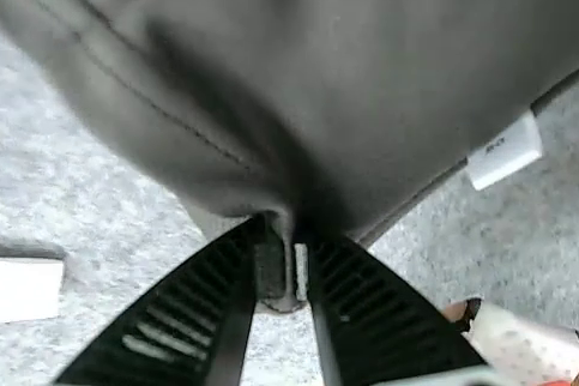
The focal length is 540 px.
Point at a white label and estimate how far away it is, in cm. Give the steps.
Location: (504, 150)
Edges: (467, 175), (538, 131)
Span in the image = sqrt((538 - 467)^2 + (175 - 131)^2) = 84 px
Actual span ≈ 2.6 cm
Depth = focal length * actual span / span in the image = 540 * 2.6 / 84 = 16.7 cm
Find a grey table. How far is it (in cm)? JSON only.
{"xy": [46, 182], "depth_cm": 17.2}
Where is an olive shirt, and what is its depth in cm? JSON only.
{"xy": [321, 14], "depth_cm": 15.1}
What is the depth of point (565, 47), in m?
0.165
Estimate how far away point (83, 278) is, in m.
0.199
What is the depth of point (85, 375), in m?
0.080
